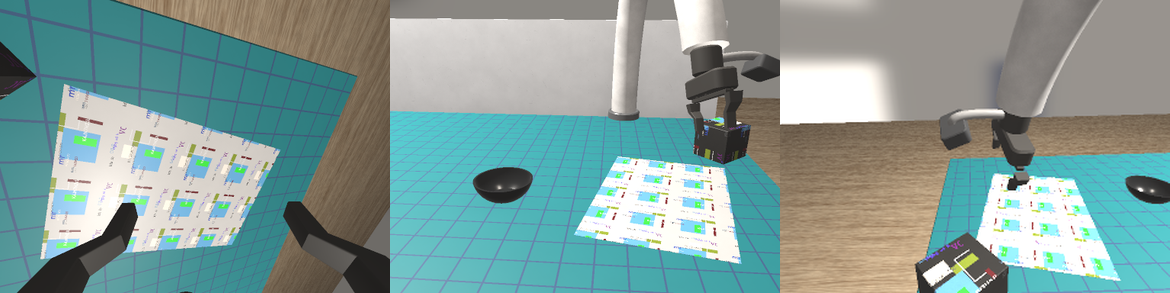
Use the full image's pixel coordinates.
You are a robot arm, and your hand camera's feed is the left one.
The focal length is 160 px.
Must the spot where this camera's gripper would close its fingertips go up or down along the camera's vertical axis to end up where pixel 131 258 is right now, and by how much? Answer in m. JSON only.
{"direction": "down", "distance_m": 0.128}

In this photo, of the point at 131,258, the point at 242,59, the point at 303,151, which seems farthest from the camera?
the point at 303,151

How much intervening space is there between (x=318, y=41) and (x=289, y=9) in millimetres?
352

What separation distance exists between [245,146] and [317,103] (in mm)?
142

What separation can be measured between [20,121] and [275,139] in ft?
1.003

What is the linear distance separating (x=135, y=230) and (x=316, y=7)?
1.581 m

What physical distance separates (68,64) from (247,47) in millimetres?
184

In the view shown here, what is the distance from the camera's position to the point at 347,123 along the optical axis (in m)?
1.637

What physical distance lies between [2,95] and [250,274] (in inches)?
20.99

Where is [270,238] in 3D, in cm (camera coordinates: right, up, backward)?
(17.3, -20.9, -37.0)

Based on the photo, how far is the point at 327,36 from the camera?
117.3 cm

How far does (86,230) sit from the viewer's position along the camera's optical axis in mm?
204

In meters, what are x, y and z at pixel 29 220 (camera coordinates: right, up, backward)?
(-0.179, -0.079, -0.176)

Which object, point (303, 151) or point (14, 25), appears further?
point (303, 151)

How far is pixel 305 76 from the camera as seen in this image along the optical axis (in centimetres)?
23.6

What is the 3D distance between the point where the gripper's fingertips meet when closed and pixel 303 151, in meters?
0.268

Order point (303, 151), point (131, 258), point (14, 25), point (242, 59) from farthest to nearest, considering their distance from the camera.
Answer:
point (303, 151), point (131, 258), point (242, 59), point (14, 25)

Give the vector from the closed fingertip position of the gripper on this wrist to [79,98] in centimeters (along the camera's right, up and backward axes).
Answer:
(-11.8, 8.7, -4.3)

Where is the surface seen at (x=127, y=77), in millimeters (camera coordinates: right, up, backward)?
(-66, 68, -159)

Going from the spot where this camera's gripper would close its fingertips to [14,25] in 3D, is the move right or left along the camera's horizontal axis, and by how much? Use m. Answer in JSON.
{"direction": "left", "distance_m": 0.146}

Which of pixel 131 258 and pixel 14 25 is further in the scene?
pixel 131 258

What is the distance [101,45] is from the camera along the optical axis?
14.4 centimetres

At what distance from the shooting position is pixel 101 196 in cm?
19.4

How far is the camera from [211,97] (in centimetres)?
19.7

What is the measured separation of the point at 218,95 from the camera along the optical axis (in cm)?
19.9

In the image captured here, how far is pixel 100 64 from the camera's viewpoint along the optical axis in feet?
0.487

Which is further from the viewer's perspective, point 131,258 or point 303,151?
point 303,151
